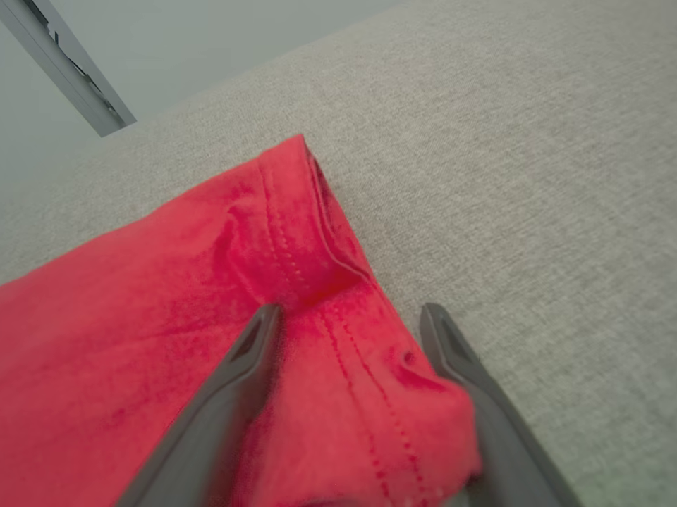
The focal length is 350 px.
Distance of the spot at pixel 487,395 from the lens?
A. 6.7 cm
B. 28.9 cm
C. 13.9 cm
A.
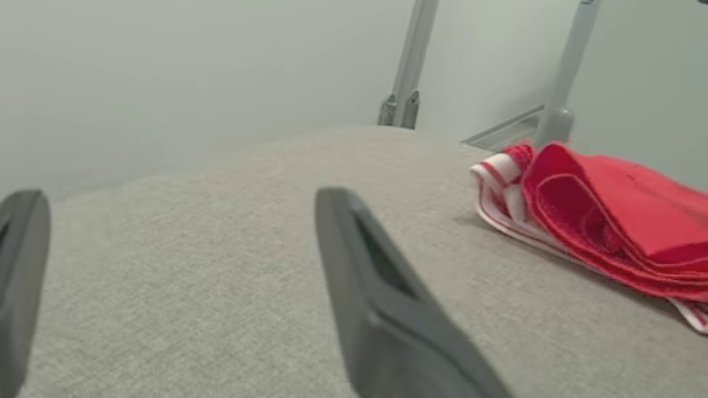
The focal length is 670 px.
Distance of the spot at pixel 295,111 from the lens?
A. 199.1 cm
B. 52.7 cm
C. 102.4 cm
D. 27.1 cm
C.
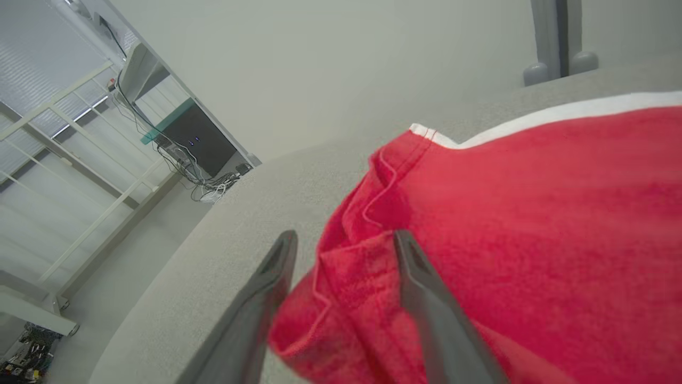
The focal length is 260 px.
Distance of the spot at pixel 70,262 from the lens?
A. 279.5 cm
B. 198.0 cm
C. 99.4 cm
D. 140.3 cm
B.
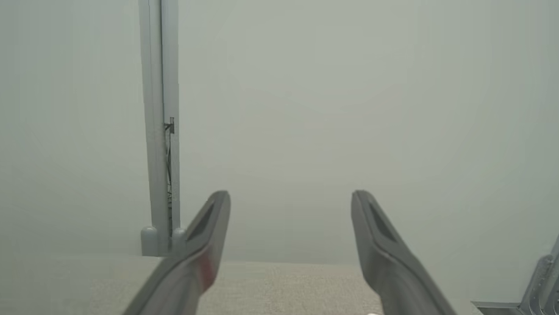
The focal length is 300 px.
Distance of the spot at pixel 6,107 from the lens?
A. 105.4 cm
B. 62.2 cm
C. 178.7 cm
B.
